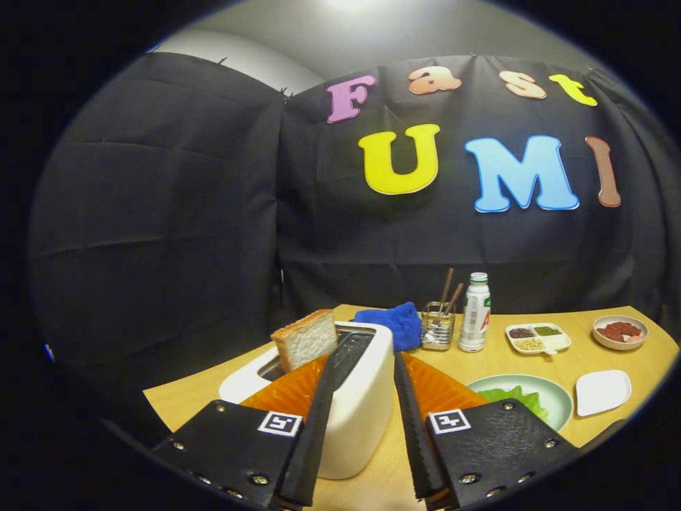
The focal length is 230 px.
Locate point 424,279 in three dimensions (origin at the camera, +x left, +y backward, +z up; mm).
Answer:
(-274, -722, -91)

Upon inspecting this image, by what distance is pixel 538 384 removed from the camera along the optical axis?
216 mm

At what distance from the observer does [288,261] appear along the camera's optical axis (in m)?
1.050

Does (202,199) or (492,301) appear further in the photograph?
(202,199)

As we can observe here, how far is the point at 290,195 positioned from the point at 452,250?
739 mm

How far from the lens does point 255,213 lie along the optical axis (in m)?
0.986

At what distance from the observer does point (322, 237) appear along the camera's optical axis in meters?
0.937

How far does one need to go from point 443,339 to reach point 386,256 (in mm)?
409

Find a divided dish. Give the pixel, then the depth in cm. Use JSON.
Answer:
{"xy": [537, 338], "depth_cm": 37.0}

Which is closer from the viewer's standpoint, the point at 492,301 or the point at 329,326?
the point at 329,326

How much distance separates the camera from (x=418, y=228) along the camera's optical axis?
0.727 metres

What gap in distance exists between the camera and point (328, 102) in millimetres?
909

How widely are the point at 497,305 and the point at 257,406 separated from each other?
2.462 feet

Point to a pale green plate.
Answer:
(563, 401)

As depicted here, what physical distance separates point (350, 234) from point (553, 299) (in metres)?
0.778

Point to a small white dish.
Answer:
[604, 391]

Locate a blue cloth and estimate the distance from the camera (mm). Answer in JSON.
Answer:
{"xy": [392, 321], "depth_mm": 520}

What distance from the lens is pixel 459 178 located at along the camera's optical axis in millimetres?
643

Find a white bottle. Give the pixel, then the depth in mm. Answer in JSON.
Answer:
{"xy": [474, 312], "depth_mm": 406}

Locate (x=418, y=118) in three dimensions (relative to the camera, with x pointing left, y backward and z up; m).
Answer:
(-0.274, -0.696, 0.601)

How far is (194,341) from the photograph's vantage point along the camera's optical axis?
724 millimetres

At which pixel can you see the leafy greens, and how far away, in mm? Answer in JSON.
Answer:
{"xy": [516, 394], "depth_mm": 222}

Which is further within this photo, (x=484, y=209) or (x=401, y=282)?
(x=401, y=282)
